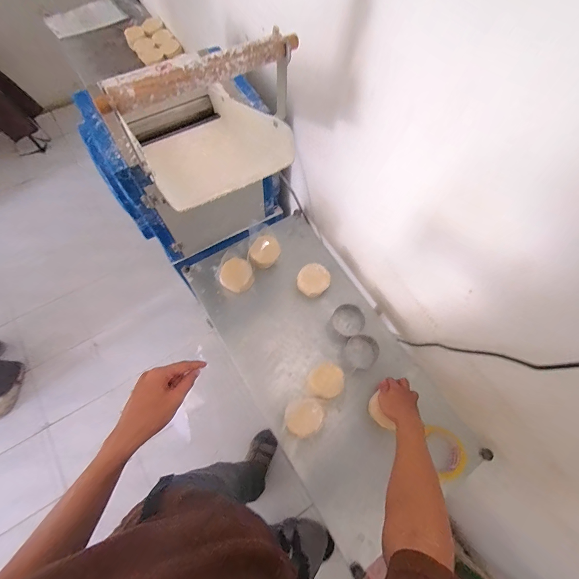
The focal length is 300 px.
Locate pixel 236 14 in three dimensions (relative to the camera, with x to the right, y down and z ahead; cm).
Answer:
(-14.9, -76.4, 83.1)

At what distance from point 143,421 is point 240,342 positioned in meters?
0.373

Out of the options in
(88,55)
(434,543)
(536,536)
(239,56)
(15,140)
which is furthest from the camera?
(15,140)

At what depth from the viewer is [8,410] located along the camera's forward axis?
4.491 feet

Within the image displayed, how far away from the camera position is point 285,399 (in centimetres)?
71.7

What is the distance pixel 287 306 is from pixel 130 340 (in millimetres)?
1091

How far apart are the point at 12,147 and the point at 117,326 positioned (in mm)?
1552

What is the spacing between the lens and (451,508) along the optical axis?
90.7 cm

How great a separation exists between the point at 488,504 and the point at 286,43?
45.61 inches

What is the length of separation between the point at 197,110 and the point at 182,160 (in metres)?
0.229

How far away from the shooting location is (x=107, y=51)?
49.17 inches

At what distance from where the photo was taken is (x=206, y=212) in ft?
2.722

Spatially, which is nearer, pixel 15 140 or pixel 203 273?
pixel 203 273

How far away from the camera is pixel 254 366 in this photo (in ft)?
2.442

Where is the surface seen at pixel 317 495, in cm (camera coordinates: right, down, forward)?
(6.4, 46.3, 67.1)

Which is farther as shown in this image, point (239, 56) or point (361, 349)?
point (361, 349)

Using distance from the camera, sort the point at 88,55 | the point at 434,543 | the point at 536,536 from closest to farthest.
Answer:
the point at 434,543
the point at 536,536
the point at 88,55

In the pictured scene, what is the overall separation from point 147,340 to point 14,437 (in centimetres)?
67.2

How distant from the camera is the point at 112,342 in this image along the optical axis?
4.902ft

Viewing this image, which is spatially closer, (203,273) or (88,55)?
(203,273)

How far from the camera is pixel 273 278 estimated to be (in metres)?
0.835

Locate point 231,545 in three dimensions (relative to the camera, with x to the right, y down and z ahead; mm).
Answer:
(-67, 295, 345)

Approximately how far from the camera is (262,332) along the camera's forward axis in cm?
78.1
